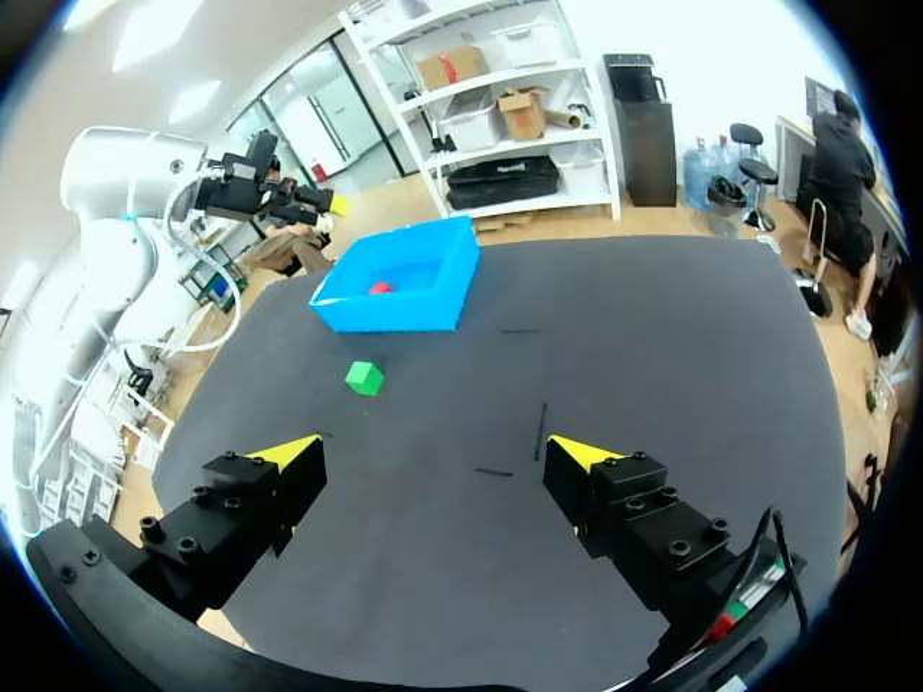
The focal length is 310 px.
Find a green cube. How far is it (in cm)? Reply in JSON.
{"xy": [364, 378], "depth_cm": 35.1}
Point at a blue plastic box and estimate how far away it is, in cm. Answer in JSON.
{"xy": [420, 309], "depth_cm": 36.5}
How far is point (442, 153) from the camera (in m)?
1.60
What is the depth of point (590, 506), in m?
0.07
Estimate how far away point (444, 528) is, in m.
0.23
